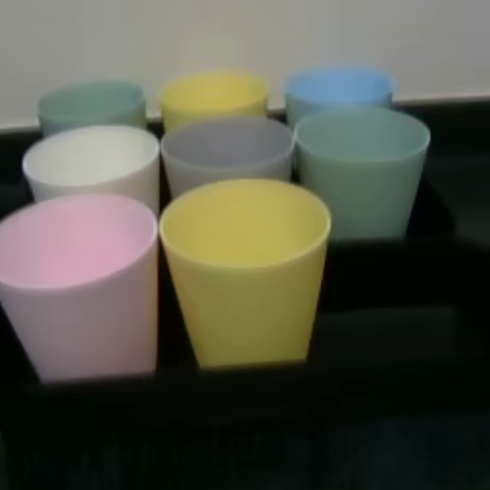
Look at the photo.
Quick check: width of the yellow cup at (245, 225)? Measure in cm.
Around 6.6 cm across.
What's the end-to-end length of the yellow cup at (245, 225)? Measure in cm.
My estimate is 9.3 cm.
